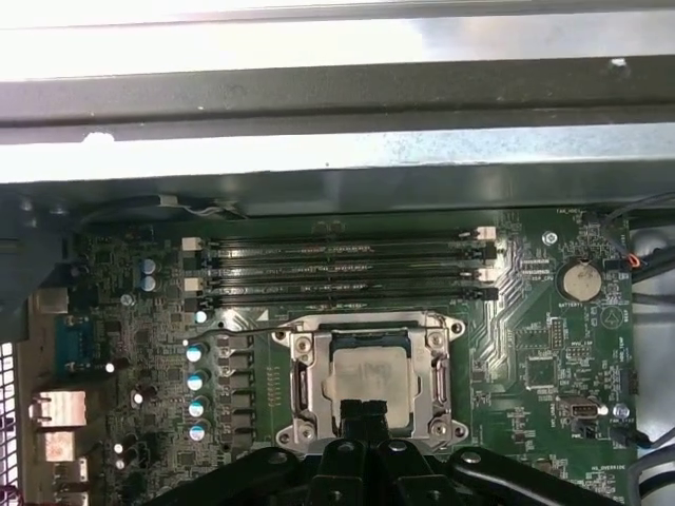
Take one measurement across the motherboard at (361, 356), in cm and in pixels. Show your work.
Actual span ≈ 30.4 cm
Endpoints: (55, 359), (631, 354)
Span in pixels = √((631 - 55)² + (359 - 354)²) = 576 px
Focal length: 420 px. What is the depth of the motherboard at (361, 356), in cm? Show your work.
Depth = focal length · actual span / span in pixels = 420 · 30.4 / 576 = 22.2 cm
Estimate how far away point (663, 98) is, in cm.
7.4
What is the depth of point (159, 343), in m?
0.22
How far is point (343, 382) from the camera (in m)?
0.22
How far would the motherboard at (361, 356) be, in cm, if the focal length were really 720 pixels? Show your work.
Depth = focal length · actual span / span in pixels = 720 · 30.4 / 576 = 38.0 cm
